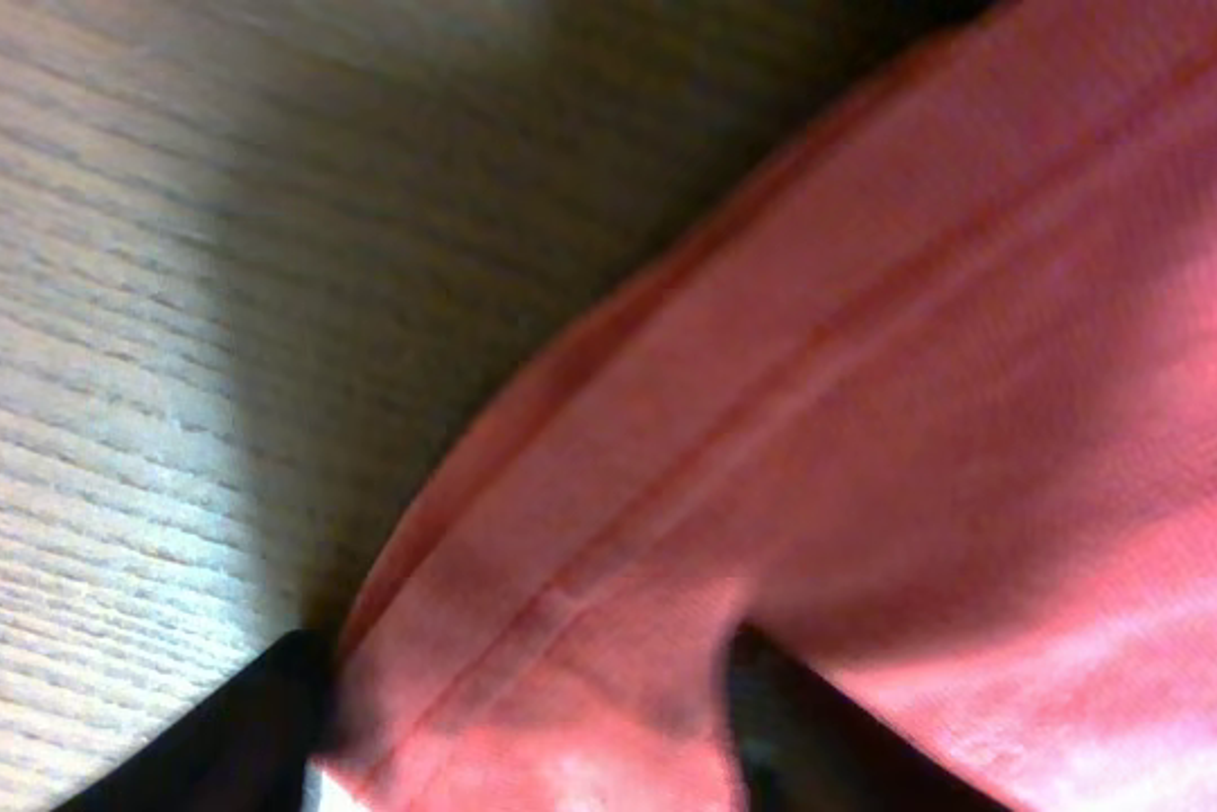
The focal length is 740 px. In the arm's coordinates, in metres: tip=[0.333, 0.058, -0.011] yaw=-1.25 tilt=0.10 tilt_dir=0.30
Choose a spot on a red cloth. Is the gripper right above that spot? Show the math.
Red cloth: pixel (871, 440)
Going straight down, the gripper lands at: (516, 666)
Offset right in the picture ≈ 0.037 m
Offset up in the picture ≈ 0.034 m
Picture right, in the arm's axes = (cos(yaw), sin(yaw)) = (cos(-1.25), sin(-1.25)) = (0.315, -0.949)
Picture up, in the arm's axes = (-sin(yaw), cos(yaw)) = (0.949, 0.315)
Move = offset right × picture right + offset up × picture up = 0.037 × (0.315, -0.949) + 0.034 × (0.949, 0.315) = (0.044, -0.024) m
Target = tip + move = (0.333, 0.058) + (0.044, -0.024) = (0.377, 0.034) m
Distance to move = √(0.044² + (-0.024)²) = 0.050 m
Lined up (within 0.02 m)? 0.050 ≥ 0.02, so no
